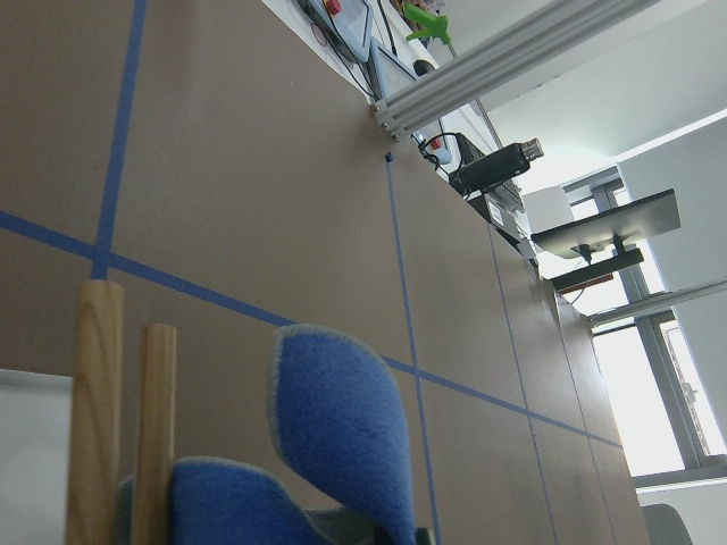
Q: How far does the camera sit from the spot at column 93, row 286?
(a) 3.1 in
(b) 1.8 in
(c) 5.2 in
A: (c)
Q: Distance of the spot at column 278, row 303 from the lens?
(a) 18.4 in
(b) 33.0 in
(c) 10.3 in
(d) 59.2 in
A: (a)
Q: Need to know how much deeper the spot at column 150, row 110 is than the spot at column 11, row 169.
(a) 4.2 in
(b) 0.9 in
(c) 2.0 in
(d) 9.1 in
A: (a)
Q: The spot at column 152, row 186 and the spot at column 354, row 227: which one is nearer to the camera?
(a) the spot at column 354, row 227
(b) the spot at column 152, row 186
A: (b)
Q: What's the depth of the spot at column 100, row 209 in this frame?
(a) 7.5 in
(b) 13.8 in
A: (b)
